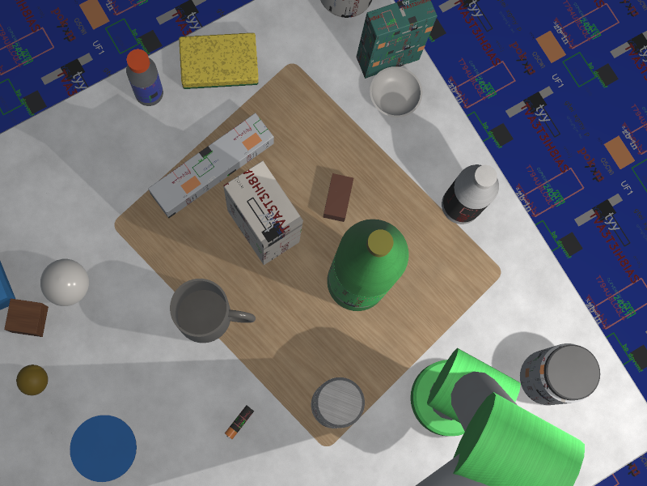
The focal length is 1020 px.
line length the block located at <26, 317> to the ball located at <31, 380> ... 0.09 meters
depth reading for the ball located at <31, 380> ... 1.40 meters
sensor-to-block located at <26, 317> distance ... 1.41 meters
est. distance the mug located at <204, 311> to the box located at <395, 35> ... 0.47 meters
